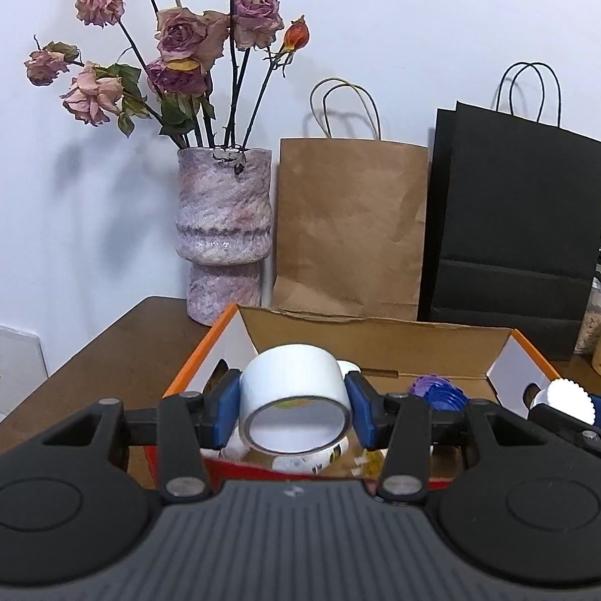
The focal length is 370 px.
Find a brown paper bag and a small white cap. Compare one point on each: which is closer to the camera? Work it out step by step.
Brown paper bag: pixel (351, 199), depth ≈ 47.6 cm
Small white cap: pixel (563, 395), depth ≈ 15.3 cm
Depths: 15.3 < 47.6
Closer: small white cap
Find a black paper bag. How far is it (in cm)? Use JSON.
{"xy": [516, 192], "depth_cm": 39.8}
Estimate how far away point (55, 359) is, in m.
0.724
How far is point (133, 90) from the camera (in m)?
0.410
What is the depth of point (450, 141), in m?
0.409
